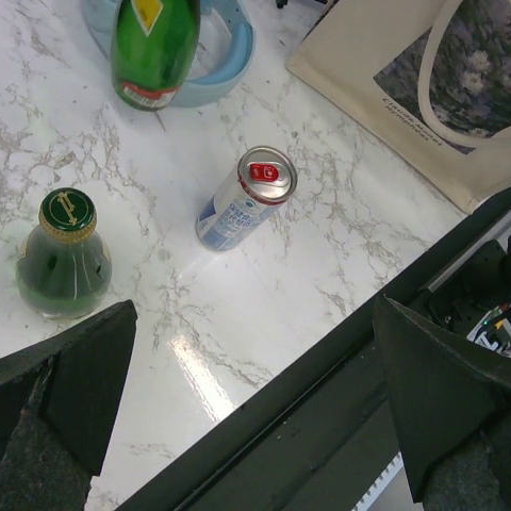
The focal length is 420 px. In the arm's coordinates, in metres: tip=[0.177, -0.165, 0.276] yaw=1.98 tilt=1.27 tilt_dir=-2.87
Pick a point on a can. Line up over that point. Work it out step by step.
Can: at (262, 183)
Spot straight below the gripper: (140, 373)
Error right in the picture ~ 0.064 m
Error up in the picture ~ 0.139 m
Picture right, in the arm's axes = (cos(yaw), sin(yaw)) = (cos(1.98), sin(1.98)) = (-0.398, 0.917)
Picture up, in the arm's axes = (-sin(yaw), cos(yaw)) = (-0.917, -0.398)
Move = error right * picture right + error up * picture up = 0.064 * (-0.398, 0.917) + 0.139 * (-0.917, -0.398) = (-0.153, 0.003) m
Goal = tip + move = (0.177, -0.165) + (-0.153, 0.003) = (0.024, -0.162) m
Length of the move = sqrt((-0.153)**2 + 0.003**2) = 0.153 m
Lined up already (within 0.02 m)? 0.153 >= 0.02, so no
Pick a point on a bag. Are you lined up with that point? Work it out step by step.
Bag: at (475, 87)
Spot straight below the gripper: (140, 373)
Error right in the picture ~ 0.304 m
Error up in the picture ~ 0.296 m
Picture right, in the arm's axes = (cos(yaw), sin(yaw)) = (cos(1.98), sin(1.98)) = (-0.398, 0.917)
Picture up, in the arm's axes = (-sin(yaw), cos(yaw)) = (-0.917, -0.398)
Move = error right * picture right + error up * picture up = 0.304 * (-0.398, 0.917) + 0.296 * (-0.917, -0.398) = (-0.392, 0.161) m
Goal = tip + move = (0.177, -0.165) + (-0.392, 0.161) = (-0.215, -0.004) m
Length of the move = sqrt((-0.392)**2 + 0.161**2) = 0.424 m
Lined up (within 0.02 m)? 0.424 >= 0.02, so no
